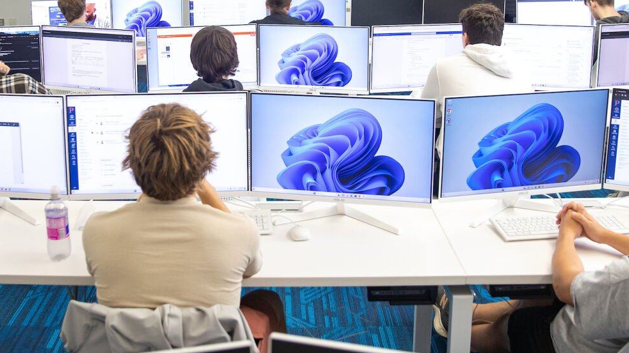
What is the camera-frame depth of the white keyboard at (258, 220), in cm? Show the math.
Edges: (244, 209), (271, 234)
Physical size across the line of sight: about 12.5 cm
Apparent size = sqrt((271 - 244)^2 + (234 - 209)^2) = 37 px
Focal length: about 710 px
Distance = focal length * physical size / apparent size = 710 * 12.5 / 37 = 239.9 cm
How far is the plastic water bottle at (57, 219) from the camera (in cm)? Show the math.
Edges: (54, 187), (60, 261)
Physical size across the line of sight: about 22.6 cm
Apparent size = sqrt((60 - 54)^2 + (261 - 187)^2) = 74 px
Distance = focal length * physical size / apparent size = 710 * 22.6 / 74 = 216.8 cm
